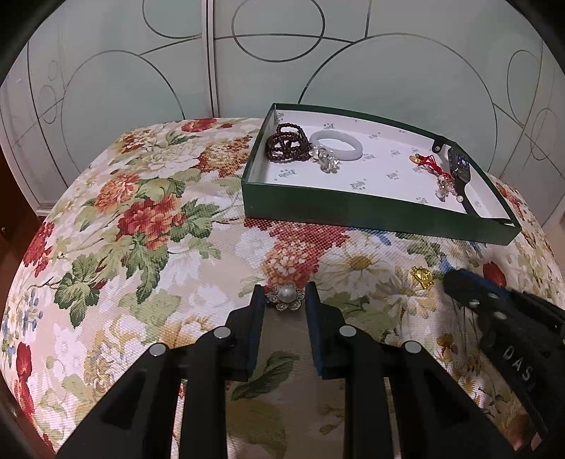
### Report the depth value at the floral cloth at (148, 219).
approx. 16.6 centimetres

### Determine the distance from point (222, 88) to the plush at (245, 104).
No plush in view, so I can't say.

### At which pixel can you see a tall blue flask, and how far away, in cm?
I don't see a tall blue flask.

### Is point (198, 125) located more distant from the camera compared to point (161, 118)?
no

